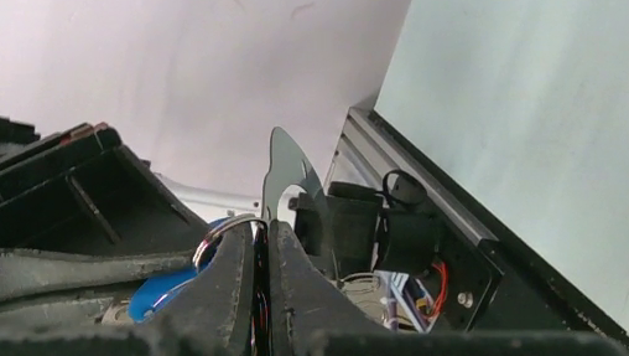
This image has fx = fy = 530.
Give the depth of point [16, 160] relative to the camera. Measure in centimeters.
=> About 19.3 centimeters.
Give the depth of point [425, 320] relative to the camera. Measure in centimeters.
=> About 54.7 centimeters.
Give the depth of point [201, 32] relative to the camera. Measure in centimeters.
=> About 70.3 centimeters.
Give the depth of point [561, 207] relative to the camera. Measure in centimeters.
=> About 41.8 centimeters.
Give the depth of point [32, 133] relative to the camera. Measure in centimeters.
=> About 32.1 centimeters.
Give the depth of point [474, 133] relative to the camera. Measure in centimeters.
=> About 52.8 centimeters.
